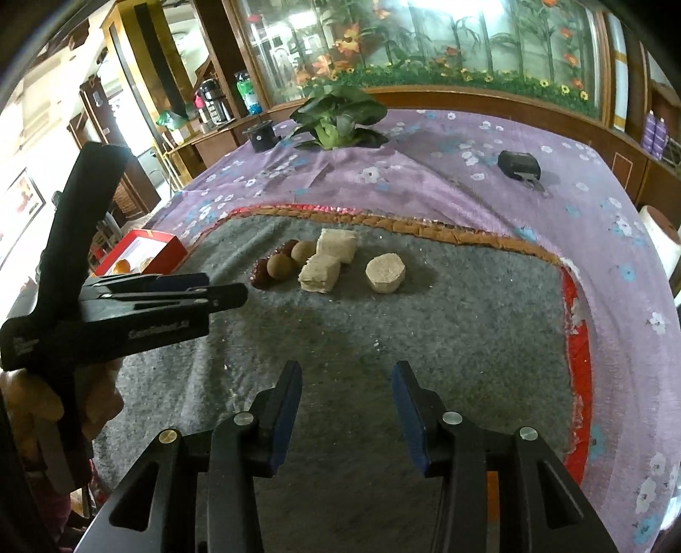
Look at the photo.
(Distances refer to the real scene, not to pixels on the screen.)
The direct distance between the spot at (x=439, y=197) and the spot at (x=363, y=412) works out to 214 mm.
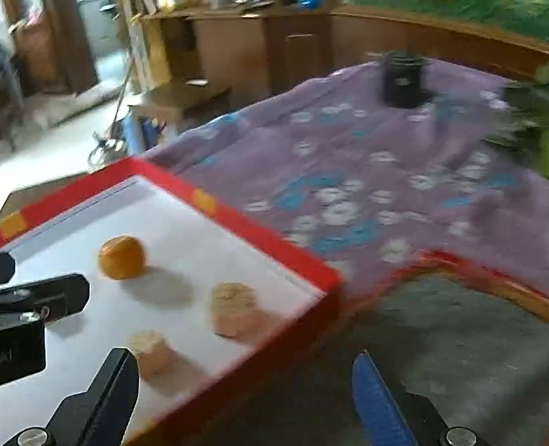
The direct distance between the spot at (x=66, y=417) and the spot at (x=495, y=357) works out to 211 mm.
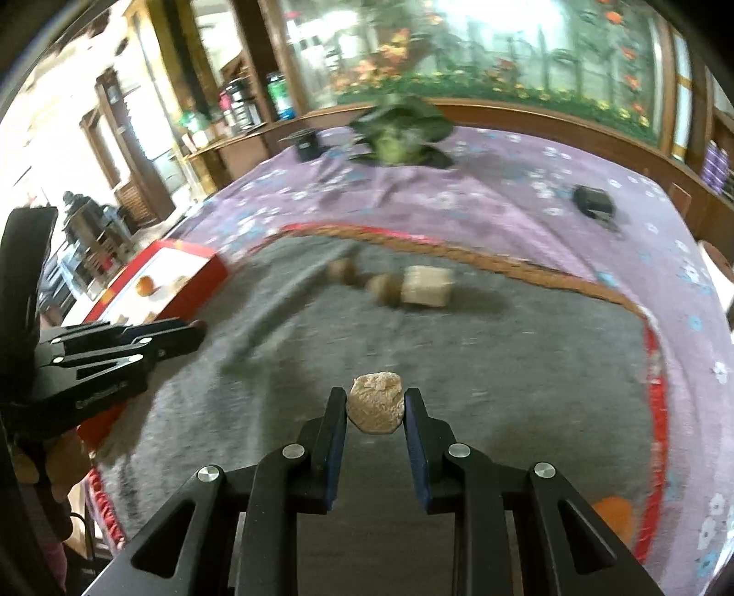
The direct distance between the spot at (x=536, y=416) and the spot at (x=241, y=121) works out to 2039 mm.
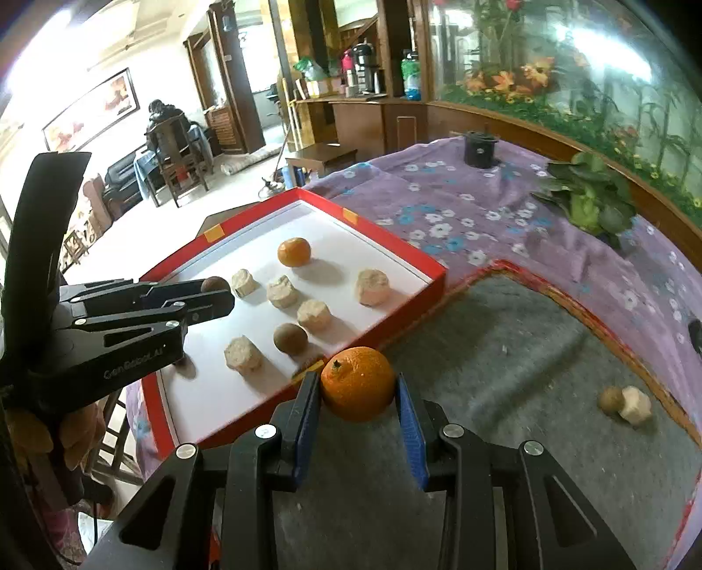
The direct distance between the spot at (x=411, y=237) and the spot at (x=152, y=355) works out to 273 mm.
